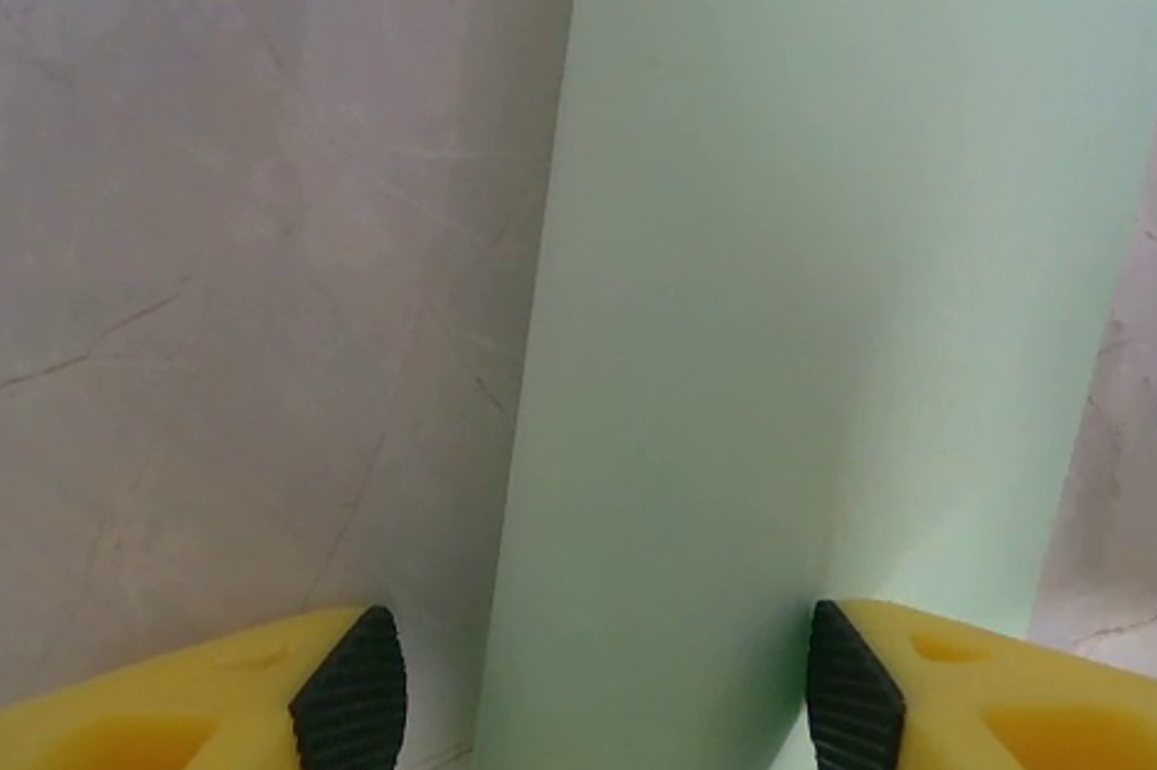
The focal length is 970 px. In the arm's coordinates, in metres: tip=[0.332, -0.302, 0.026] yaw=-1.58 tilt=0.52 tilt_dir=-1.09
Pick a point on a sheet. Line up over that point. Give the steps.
Sheet: at (850, 183)
Spot straight below the gripper: (563, 612)
Gap right in the picture ≈ 0.034 m
Gap up in the picture ≈ 0.043 m
Picture right, in the arm's axes = (cos(yaw), sin(yaw)) = (cos(-1.58), sin(-1.58)) = (-0.009, -1.000)
Picture up, in the arm's axes = (-sin(yaw), cos(yaw)) = (1.000, -0.009)
Move = gap right · picture right + gap up · picture up = 0.034 · (-0.009, -1.000) + 0.043 · (1.000, -0.009) = (0.043, -0.034) m
New position = tip + move = (0.332, -0.302) + (0.043, -0.034) = (0.375, -0.336) m
Distance to move = √(0.043² + (-0.034)²) = 0.055 m
Lined up before moving (within 0.02 m)? 0.055 ≥ 0.02, so no
